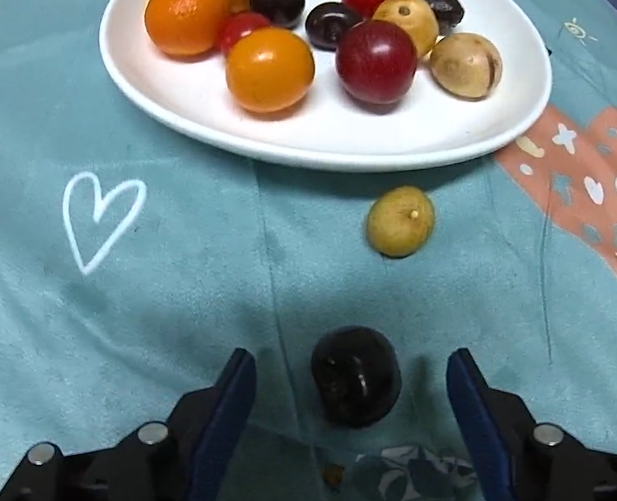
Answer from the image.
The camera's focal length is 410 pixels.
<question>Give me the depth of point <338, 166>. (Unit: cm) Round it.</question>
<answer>14 cm.</answer>
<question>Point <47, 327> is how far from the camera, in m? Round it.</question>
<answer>0.13 m.</answer>
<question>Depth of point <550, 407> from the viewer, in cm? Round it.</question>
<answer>13 cm.</answer>
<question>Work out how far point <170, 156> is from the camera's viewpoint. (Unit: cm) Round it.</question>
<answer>17 cm.</answer>
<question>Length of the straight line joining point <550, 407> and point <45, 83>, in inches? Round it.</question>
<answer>12 in.</answer>
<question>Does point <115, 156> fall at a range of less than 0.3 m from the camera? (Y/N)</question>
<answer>Y.</answer>
